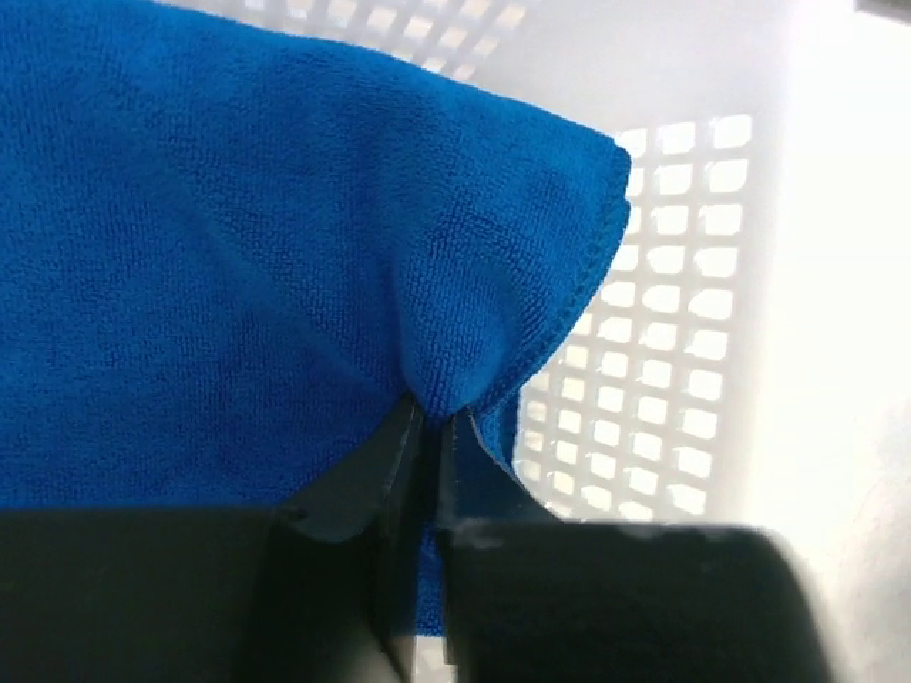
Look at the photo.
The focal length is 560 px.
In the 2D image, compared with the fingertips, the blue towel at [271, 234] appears higher.
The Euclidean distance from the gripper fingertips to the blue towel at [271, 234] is 63 mm.
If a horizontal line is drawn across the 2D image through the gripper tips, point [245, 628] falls below it.
